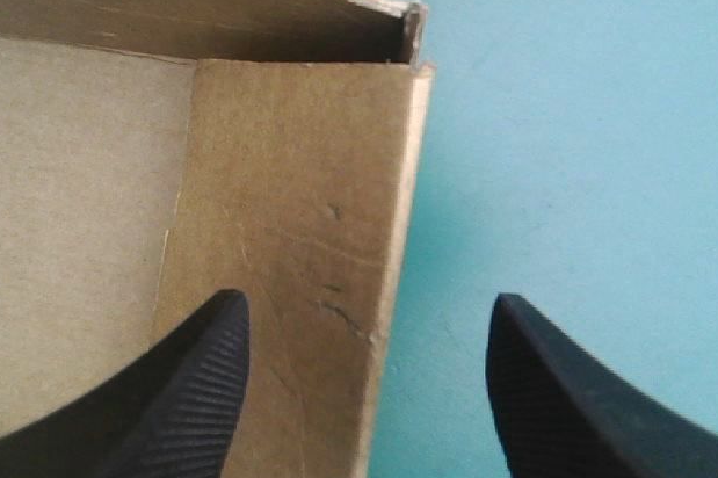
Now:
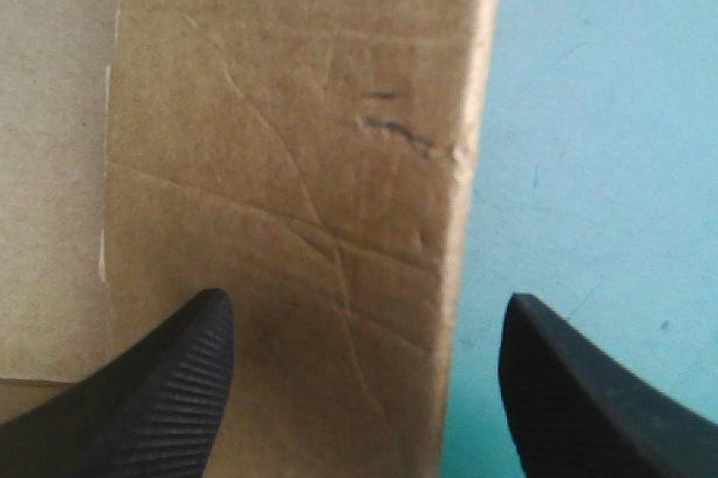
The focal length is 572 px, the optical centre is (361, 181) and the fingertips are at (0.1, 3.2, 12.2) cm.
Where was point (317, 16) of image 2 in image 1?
[300, 227]
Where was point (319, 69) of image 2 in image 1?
[299, 261]
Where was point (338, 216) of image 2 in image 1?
[302, 366]
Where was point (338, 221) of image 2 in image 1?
[302, 370]
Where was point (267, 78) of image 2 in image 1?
[268, 260]
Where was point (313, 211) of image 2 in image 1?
[287, 360]
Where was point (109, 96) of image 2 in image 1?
[165, 251]
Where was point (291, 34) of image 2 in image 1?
[285, 234]
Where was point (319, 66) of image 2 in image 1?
[299, 260]
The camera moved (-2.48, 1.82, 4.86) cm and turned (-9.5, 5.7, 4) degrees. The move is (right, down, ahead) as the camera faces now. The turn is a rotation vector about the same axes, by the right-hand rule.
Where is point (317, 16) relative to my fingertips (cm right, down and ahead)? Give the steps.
Same point in image 1: (300, 227)
Lens distortion: small
Corrected for the turn = (300, 227) rotated by (9.5, -5.7, -4) degrees = (242, 138)
Disparity in y = 138 − 16 = 122 px
Pixels from centre = 138 − 181 = -43 px
Depth = (focal length × move down − pixels from centre × move ahead) ÷ disparity = (572 × 1.82 − (-43) × 4.86) ÷ 122 = (1041.04 − (-208.98)) ÷ 122 = 1250.02 ÷ 122 = 10.2 cm
Right of the camera = (x − centre x) × depth ÷ focal length = (317 − 361) × 10.2 ÷ 572 = -0.8 cm
Down from the camera = (y − centre y) × depth ÷ focal length = (16 − 181) × 10.2 ÷ 572 = -2.9 cm
Offset = (right, down, depth) − fingertips = (-0.8, -2.9, 10.2) − (0.1, 3.2, 12.2) = (-0.9, -6.1, -2.0) cm
Between the fingers? no
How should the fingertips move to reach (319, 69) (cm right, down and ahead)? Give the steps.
Same point in image 1: (299, 261)
Lens distortion: small
Corrected for the turn = (299, 261) rotated by (9.5, -5.7, -4) degrees = (244, 172)
Disparity in y = 172 − 69 = 103 px
Pixels from centre = 172 − 181 = -9 px
Depth = (focal length × move down − pixels from centre × move ahead) ÷ disparity = (572 × 1.82 − (-9) × 4.86) ÷ 103 = (1041.04 − (-43.74)) ÷ 103 = 1084.78 ÷ 103 = 10.5 cm
Right of the camera = (x − centre x) × depth ÷ focal length = (319 − 361) × 10.5 ÷ 572 = -0.8 cm
Down from the camera = (y − centre y) × depth ÷ focal length = (69 − 181) × 10.5 ÷ 572 = -2.1 cm
Offset = (right, down, depth) − fingertips = (-0.8, -2.1, 10.5) − (0.1, 3.2, 12.2) = (-0.9, -5.3, -1.7) cm
Between the fingers? no
